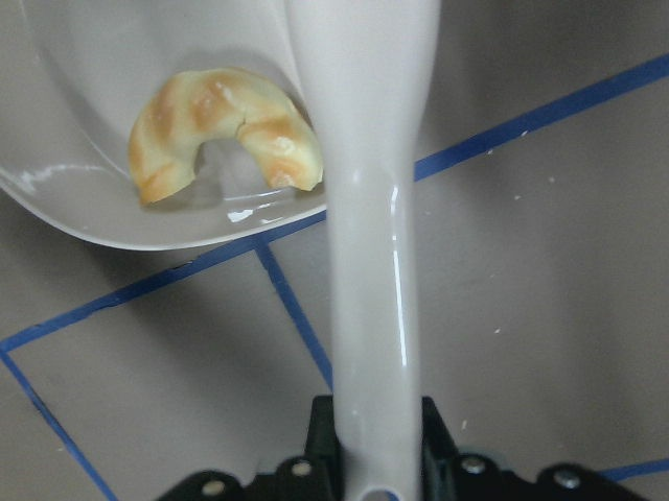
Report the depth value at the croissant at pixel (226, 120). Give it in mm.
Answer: In this image, the depth of the croissant at pixel (226, 120) is roughly 243 millimetres.
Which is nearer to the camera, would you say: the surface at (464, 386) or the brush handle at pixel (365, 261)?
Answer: Looking at the surface at (464, 386) and the brush handle at pixel (365, 261), what sits nearer the lens is the brush handle at pixel (365, 261).
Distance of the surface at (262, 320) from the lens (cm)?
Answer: From the lens, the surface at (262, 320) is about 31.5 centimetres away.
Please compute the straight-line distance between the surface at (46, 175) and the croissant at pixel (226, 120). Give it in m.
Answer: The direct distance between the surface at (46, 175) and the croissant at pixel (226, 120) works out to 0.102 metres.
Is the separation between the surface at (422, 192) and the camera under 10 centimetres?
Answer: No
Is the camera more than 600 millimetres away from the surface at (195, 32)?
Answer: No
